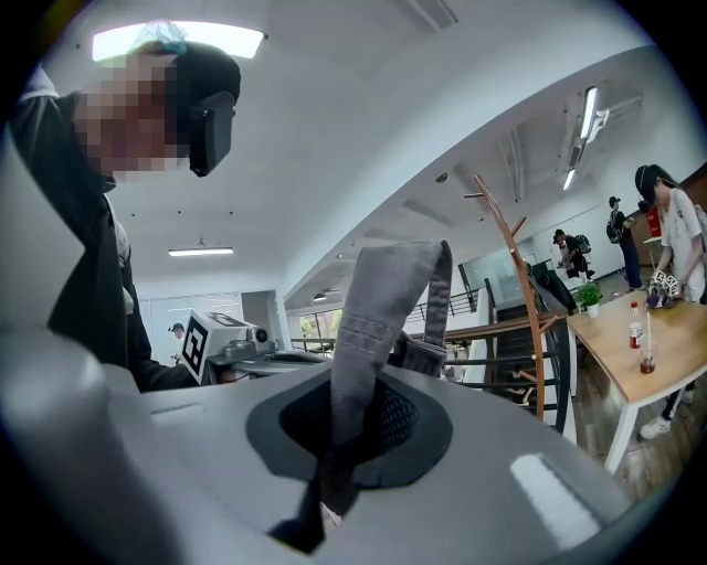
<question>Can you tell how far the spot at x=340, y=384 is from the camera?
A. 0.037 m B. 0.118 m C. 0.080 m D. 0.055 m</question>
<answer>C. 0.080 m</answer>
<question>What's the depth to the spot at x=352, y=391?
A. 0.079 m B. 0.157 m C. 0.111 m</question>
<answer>A. 0.079 m</answer>
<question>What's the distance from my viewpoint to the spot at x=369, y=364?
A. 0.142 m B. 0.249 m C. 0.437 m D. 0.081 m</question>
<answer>D. 0.081 m</answer>
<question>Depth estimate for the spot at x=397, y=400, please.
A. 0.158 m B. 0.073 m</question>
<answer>B. 0.073 m</answer>
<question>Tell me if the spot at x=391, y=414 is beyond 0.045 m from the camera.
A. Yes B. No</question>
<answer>A. Yes</answer>
